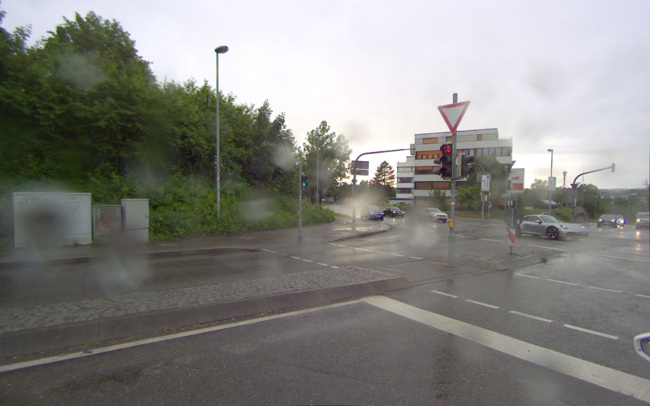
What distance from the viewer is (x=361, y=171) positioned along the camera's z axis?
2976cm

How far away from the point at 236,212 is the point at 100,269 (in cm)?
651

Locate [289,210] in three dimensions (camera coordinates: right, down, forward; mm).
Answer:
(-2550, 364, 22427)

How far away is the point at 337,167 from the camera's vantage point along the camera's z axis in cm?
4785

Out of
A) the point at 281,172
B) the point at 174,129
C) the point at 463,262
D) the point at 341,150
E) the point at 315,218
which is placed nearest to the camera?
the point at 463,262

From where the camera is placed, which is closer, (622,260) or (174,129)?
(622,260)

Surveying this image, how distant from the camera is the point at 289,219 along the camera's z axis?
20.2 meters

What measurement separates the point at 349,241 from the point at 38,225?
10.3m

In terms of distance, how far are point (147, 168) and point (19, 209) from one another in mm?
7082

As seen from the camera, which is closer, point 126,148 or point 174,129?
point 126,148

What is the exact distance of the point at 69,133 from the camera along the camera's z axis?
1296 centimetres

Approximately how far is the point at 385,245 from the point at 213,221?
7.69 m

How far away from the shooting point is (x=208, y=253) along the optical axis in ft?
32.4

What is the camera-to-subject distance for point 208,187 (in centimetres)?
1777

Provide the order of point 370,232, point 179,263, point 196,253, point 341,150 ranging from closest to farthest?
1. point 196,253
2. point 179,263
3. point 370,232
4. point 341,150

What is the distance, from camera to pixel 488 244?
10.5 metres

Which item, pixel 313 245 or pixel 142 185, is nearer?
pixel 313 245

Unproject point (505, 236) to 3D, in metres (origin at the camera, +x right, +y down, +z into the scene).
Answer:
(5.40, 0.90, 10.08)

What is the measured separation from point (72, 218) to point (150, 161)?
580 cm

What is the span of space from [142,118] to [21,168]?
14.5 feet

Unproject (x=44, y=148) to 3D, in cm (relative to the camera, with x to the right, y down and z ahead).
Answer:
(-1059, -206, 1249)

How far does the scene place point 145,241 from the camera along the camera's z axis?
38.2ft

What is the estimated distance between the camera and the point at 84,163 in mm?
13522
